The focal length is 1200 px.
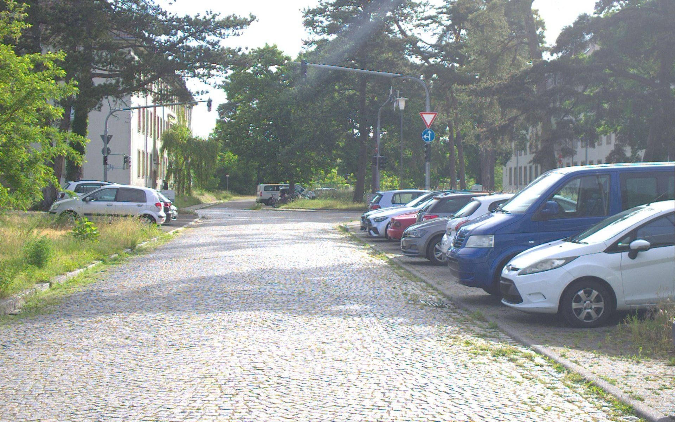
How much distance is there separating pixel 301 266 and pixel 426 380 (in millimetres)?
13183

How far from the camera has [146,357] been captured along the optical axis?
10.8 m

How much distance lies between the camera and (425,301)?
17264 mm

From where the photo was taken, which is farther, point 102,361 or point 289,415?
point 102,361

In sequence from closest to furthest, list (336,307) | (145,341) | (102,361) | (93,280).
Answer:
(102,361) → (145,341) → (336,307) → (93,280)

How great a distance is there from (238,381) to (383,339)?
143 inches

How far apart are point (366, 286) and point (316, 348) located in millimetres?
7540

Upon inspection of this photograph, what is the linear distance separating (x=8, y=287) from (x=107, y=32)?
46.3 m

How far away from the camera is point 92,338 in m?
12.5

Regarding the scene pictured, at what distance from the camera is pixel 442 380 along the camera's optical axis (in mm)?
9856

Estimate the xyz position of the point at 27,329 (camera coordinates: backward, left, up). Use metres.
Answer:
(-13.39, 3.42, -1.36)

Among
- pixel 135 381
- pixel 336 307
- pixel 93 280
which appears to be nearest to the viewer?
pixel 135 381

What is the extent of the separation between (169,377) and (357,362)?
6.05 ft

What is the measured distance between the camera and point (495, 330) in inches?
559

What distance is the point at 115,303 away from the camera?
1620cm

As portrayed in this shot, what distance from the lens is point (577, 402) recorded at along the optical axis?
9431mm

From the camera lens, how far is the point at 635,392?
960 centimetres

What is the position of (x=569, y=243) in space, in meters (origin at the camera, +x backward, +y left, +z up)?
(-15.60, -3.03, -0.47)

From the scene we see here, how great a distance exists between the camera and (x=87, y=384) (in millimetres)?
9249

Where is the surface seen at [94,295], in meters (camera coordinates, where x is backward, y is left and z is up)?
(-17.45, 3.49, -1.28)

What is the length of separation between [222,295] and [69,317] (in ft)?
9.69

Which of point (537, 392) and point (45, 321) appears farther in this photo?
point (45, 321)
